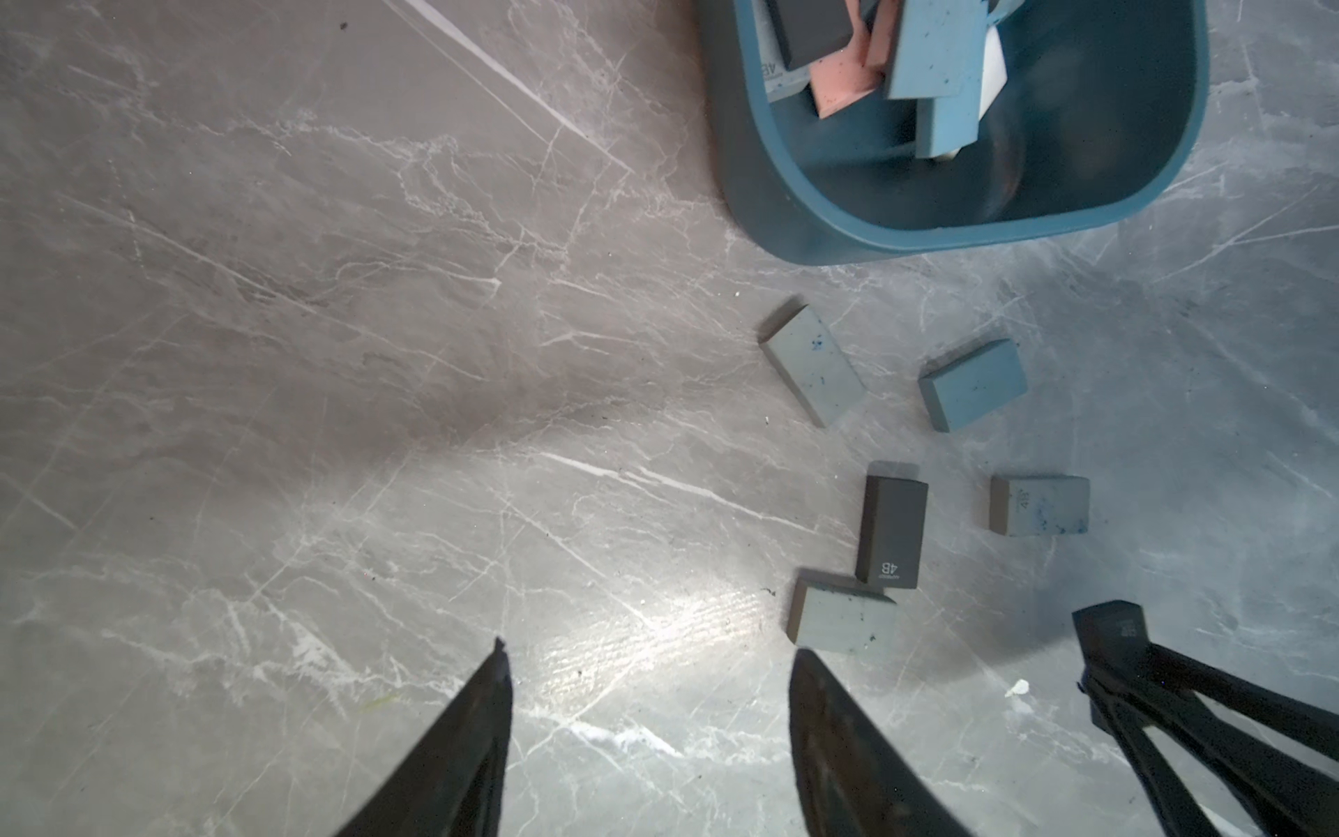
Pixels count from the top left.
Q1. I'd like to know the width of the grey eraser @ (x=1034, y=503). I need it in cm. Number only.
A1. 2.5

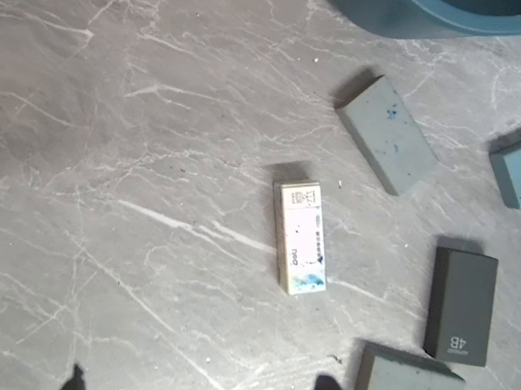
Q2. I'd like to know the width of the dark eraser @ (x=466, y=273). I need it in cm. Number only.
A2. 2.7

